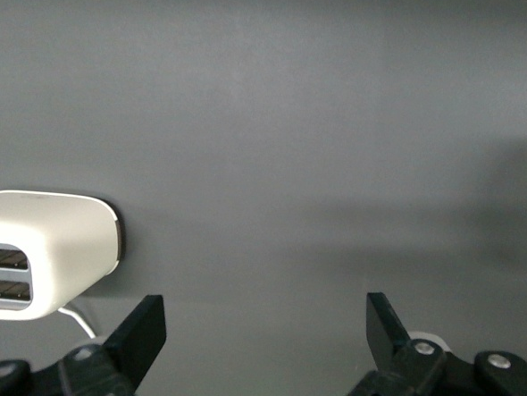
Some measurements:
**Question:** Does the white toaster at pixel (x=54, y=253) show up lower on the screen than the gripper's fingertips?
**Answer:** no

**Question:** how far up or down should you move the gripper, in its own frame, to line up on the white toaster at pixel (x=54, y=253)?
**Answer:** down: 4.5 centimeters

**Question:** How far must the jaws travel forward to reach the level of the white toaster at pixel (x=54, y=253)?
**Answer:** 25.9 centimeters

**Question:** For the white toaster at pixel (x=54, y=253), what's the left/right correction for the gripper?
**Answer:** left: 28.2 centimeters

